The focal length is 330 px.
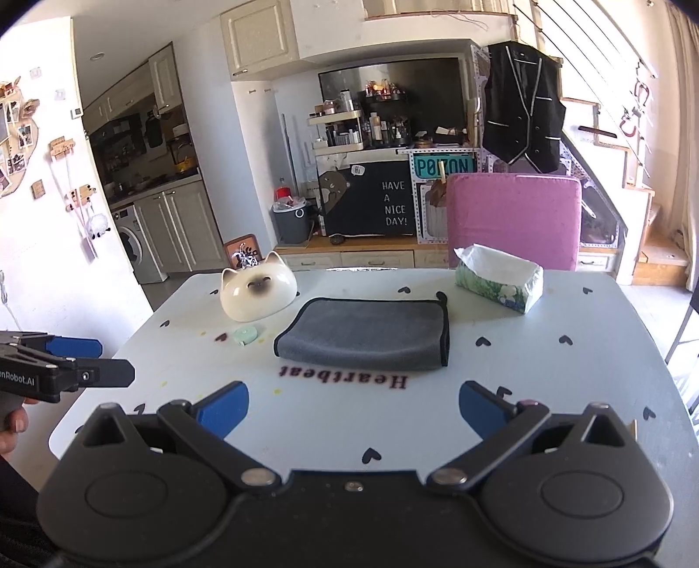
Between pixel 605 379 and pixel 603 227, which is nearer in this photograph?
pixel 605 379

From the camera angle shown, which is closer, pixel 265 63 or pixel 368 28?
pixel 368 28

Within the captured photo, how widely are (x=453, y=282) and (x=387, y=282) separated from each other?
15.0cm

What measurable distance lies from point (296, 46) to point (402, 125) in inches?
30.99

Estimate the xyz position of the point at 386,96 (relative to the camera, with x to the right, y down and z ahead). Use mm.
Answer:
(174, -1176, 1586)

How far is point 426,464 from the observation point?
1.200 feet

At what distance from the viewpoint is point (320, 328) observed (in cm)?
61.0

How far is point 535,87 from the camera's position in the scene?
120.5 cm

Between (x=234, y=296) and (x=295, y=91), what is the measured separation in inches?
79.29

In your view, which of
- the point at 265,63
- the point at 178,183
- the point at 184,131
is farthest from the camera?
the point at 178,183

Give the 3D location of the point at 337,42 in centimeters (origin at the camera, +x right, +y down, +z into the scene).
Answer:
(-10.2, -139.9, 133.1)

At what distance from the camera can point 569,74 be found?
1.122 metres

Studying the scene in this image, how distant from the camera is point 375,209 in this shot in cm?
199.0

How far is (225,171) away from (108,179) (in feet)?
6.837

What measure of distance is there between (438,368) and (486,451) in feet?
1.488

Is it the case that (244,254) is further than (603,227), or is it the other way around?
(603,227)

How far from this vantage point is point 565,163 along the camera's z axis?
1419 mm

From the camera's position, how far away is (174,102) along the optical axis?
171.2cm

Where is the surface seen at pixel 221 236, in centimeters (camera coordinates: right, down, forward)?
(-103.3, -50.8, 230.2)

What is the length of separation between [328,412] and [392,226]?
1.713 metres

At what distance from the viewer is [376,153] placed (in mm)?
1778

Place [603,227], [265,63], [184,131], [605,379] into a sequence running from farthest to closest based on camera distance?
[184,131], [603,227], [265,63], [605,379]

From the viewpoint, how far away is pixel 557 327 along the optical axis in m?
0.521
